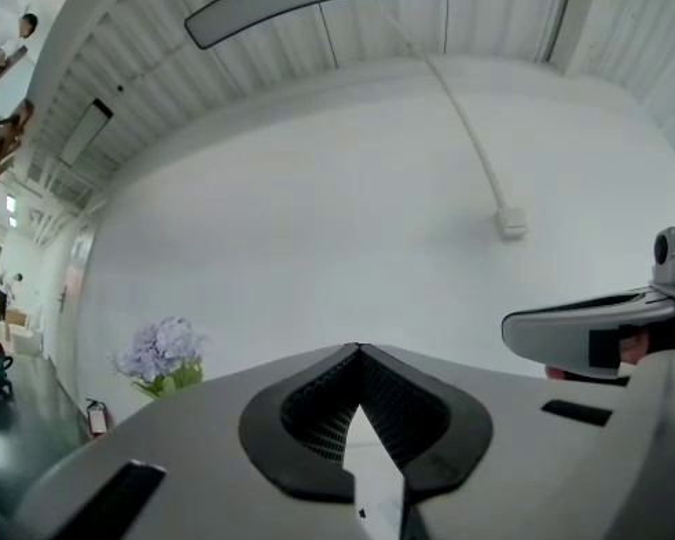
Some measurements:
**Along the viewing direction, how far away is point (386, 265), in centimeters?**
60.6 centimeters

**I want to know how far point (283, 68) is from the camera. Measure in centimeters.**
95.5 centimeters

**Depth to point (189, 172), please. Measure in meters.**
1.045 meters

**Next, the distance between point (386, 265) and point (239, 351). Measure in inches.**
22.4 inches

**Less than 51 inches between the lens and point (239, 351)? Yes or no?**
yes

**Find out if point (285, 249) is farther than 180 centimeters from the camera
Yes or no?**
no

